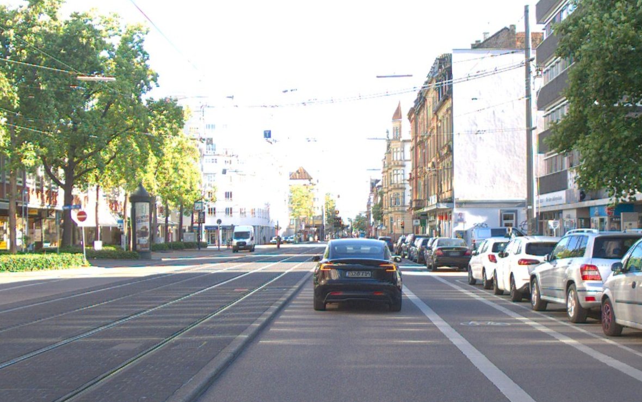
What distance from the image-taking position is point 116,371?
1026 centimetres

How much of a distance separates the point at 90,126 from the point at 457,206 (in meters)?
29.1

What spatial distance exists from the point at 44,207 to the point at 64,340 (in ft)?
227

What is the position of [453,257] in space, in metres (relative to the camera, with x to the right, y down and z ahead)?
(6.00, 2.44, 39.42)

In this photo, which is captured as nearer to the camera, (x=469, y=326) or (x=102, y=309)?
(x=469, y=326)

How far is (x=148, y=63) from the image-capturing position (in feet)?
204

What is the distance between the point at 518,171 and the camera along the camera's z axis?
7065 centimetres

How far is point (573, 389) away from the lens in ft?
29.3

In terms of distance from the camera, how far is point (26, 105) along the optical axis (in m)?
53.2

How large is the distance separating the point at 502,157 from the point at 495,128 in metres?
2.34

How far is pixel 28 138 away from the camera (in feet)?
179

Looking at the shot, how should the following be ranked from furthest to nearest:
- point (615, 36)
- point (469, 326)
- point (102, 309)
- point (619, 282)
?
point (615, 36) > point (102, 309) > point (469, 326) > point (619, 282)

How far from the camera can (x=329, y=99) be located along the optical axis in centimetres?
3962

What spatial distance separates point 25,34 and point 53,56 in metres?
1.89

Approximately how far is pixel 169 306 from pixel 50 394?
10.2 meters

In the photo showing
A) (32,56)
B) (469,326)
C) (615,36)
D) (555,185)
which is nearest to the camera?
(469,326)

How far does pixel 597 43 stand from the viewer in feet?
81.1

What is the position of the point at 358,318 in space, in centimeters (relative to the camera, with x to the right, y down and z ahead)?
(70, 209, 1636)

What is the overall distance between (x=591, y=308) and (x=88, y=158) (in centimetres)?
6123

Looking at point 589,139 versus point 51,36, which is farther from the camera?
point 51,36

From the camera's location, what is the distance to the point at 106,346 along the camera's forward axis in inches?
493

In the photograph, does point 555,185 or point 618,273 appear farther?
point 555,185

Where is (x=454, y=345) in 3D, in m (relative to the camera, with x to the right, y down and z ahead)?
(1.91, 1.97, 12.46)
